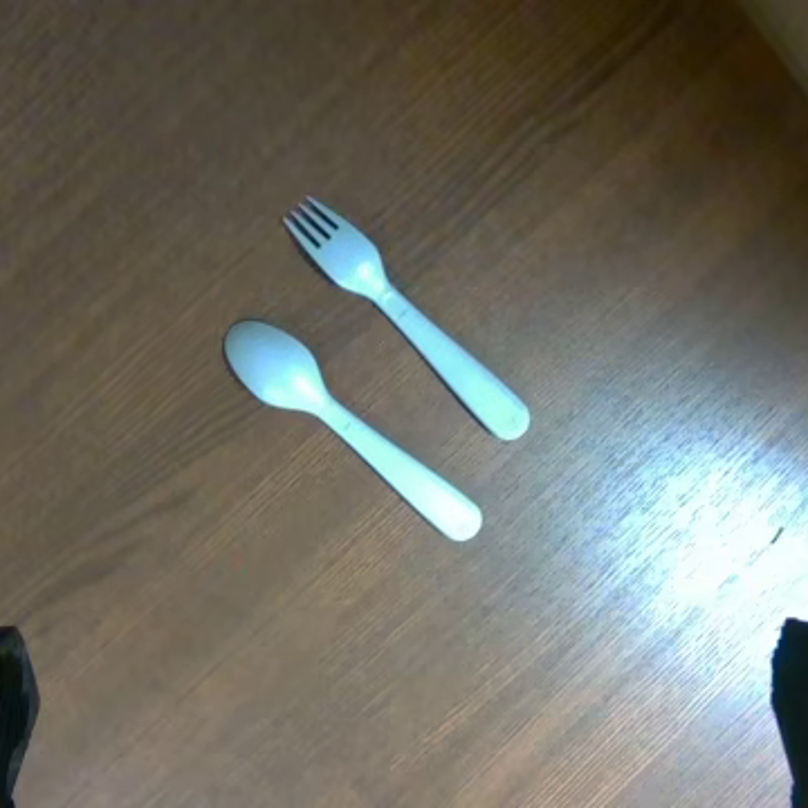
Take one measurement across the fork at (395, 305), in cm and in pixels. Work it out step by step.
Actual size ≈ 15.9 cm
Endpoints: (297, 208), (521, 431)
Size in the image = sqrt((521 - 297)^2 + (431 - 208)^2) = 316 px
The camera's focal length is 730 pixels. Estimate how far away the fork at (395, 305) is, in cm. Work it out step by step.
Depth = focal length * actual size / size in the image = 730 * 15.9 / 316 = 36.7 cm
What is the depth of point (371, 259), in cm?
35.5
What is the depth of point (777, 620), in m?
0.41
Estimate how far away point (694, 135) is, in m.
0.38
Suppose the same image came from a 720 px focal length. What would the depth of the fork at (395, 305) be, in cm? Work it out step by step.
Depth = focal length * actual size / size in the image = 720 * 15.9 / 316 = 36.2 cm
